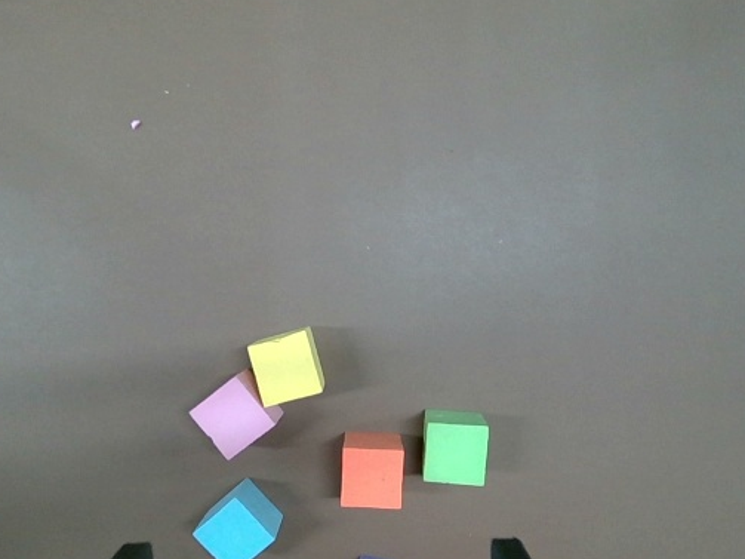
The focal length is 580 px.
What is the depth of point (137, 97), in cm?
58.3
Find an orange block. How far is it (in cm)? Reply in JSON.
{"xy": [373, 455], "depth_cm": 55.6}
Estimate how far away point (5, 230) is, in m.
0.599
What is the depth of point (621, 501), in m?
0.618
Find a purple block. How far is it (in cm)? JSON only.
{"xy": [231, 414], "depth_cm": 55.4}
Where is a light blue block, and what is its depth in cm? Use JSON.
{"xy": [237, 528], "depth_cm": 56.3}
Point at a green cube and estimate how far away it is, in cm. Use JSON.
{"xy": [455, 433], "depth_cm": 55.7}
